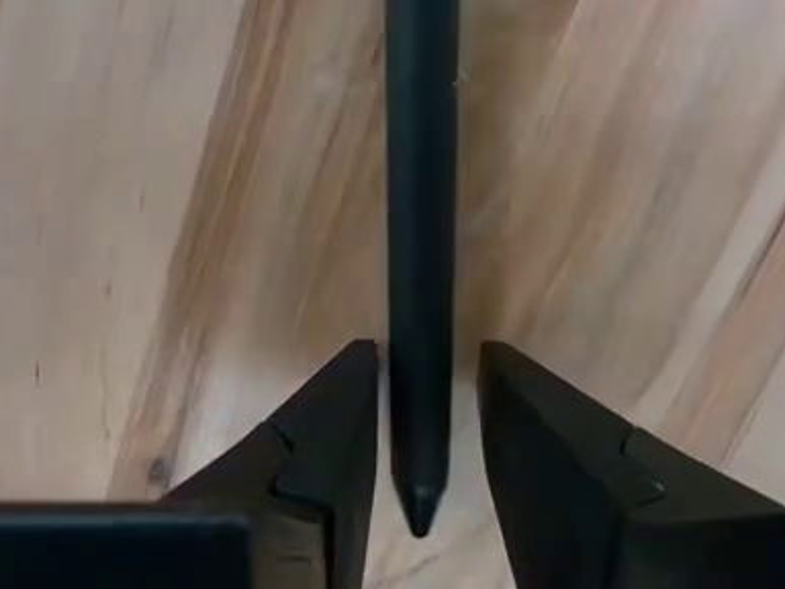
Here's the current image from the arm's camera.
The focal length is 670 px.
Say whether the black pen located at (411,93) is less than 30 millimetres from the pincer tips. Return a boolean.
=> false
